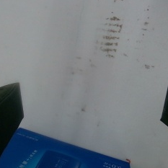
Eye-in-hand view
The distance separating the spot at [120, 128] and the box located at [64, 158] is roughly 12 centimeters.
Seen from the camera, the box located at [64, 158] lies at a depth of 28 centimeters.
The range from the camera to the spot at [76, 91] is 31 centimeters.
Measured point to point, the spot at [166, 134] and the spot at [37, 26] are 32 centimeters apart.
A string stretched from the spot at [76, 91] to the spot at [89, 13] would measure 15 centimeters.
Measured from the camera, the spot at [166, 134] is 29 centimeters away.
